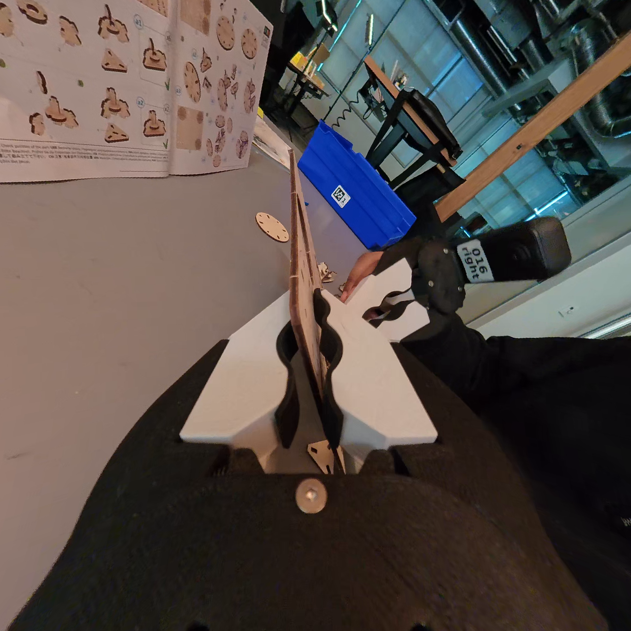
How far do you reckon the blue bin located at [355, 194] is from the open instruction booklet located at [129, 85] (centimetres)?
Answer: Around 44.8 cm, point to point.
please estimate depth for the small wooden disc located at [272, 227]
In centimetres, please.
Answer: Maybe 36.4 cm.
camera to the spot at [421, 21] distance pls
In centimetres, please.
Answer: Estimated at 489.8 cm.
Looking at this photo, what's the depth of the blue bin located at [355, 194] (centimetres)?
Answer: Its depth is about 58.2 cm.
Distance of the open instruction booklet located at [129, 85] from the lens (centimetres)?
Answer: Its depth is about 20.9 cm.
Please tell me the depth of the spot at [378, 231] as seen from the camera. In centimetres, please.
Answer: 58.5 cm.
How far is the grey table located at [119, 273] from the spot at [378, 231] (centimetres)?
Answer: Approximately 51.1 cm.
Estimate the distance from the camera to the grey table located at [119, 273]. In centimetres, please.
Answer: Roughly 18.3 cm from the viewpoint.
